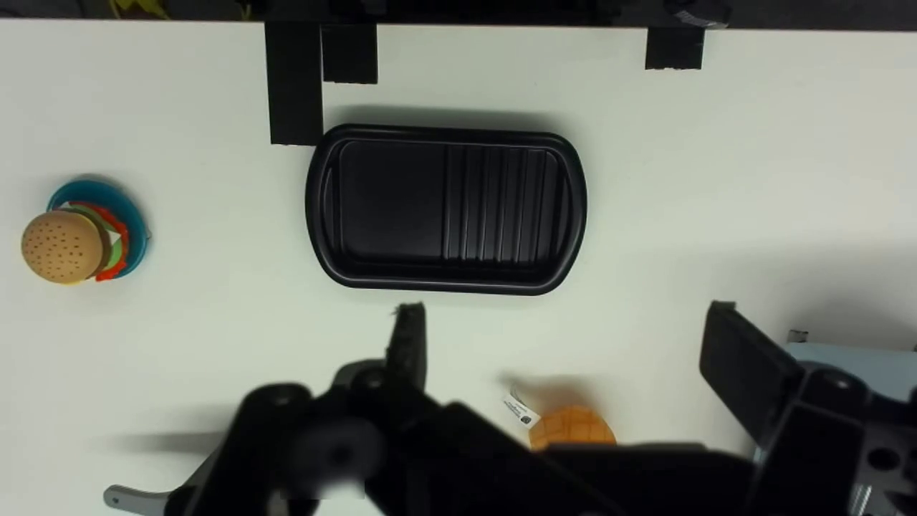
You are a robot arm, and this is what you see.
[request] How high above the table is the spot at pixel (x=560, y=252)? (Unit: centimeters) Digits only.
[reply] 1.8
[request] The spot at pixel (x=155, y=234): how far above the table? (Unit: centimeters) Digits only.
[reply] 0.0
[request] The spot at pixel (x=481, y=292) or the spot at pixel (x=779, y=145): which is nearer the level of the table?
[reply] spot at pixel (x=779, y=145)
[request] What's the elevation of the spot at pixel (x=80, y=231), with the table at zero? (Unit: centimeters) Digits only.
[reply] 4.0
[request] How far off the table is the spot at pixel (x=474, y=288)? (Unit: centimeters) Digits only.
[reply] 2.6
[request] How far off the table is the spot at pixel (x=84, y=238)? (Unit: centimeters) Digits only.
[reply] 4.1
